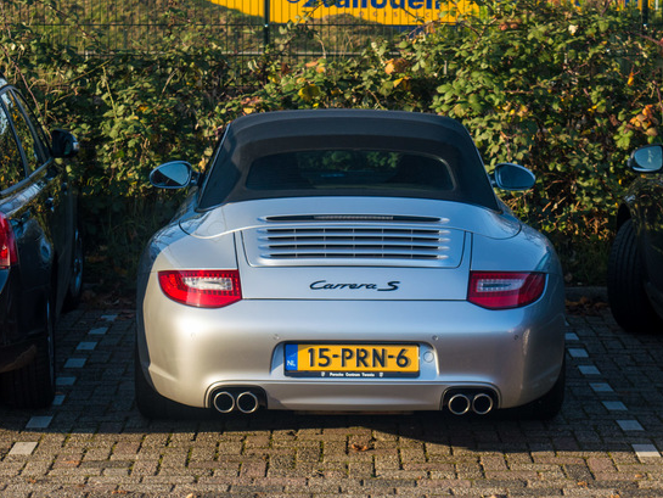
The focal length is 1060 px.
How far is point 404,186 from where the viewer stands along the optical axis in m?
5.23

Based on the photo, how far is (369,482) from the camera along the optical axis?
14.5 feet

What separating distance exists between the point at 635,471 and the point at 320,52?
6.49m

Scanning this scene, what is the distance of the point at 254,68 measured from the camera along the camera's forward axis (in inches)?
391

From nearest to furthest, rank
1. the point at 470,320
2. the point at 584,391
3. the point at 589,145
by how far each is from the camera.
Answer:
the point at 470,320 → the point at 584,391 → the point at 589,145

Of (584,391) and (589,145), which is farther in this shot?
(589,145)

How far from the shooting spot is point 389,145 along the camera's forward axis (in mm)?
5375

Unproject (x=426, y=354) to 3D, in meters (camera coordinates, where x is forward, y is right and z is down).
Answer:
(4.35, 0.39, 0.44)

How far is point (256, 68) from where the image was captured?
9.95 metres

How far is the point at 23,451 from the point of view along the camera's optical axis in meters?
4.83

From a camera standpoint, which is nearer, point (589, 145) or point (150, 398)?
point (150, 398)

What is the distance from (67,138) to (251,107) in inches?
97.4

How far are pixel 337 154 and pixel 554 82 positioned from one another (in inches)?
149

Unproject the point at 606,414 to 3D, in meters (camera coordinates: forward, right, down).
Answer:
(5.39, 1.41, 0.85)

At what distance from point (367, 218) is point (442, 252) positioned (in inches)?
14.4

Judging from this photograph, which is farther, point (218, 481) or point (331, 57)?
point (331, 57)

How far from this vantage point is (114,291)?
8.30 meters

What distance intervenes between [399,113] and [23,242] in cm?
214

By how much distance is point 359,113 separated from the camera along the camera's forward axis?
5.80 m

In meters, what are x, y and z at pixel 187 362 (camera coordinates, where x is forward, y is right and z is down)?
(4.42, -0.60, 0.47)

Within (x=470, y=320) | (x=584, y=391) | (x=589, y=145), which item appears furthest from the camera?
(x=589, y=145)

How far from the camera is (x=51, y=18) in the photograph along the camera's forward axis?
1015 cm

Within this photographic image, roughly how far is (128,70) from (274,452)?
5.64 m
